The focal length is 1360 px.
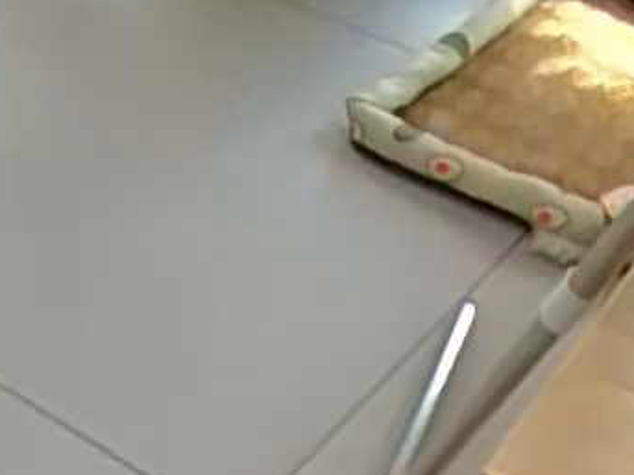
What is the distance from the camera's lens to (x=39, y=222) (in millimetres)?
1603

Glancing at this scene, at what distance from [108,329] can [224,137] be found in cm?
23.4

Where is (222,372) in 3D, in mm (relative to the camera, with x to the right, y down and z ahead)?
(-95, 137, 1420)

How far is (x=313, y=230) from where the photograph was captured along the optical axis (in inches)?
55.29

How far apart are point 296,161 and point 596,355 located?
0.89 m

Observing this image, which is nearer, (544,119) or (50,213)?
(544,119)

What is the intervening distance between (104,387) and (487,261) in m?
0.43

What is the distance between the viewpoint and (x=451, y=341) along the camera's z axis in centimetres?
116.9

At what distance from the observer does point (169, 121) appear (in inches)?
60.85

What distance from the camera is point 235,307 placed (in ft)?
4.68

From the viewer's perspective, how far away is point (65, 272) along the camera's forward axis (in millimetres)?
1482

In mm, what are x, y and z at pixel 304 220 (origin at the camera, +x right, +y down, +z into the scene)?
(-13, -17, 1407)

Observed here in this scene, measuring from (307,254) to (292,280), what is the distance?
0.03 m

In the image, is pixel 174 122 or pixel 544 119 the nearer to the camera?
pixel 544 119

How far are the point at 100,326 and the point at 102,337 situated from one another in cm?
1.2

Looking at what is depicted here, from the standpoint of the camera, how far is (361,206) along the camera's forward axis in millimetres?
1382

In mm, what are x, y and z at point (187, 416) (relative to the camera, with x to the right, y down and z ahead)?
(-130, 182, 1421)

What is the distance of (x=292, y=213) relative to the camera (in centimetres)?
140.7

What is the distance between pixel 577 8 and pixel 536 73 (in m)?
0.12

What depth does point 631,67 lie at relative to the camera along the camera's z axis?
4.684 feet
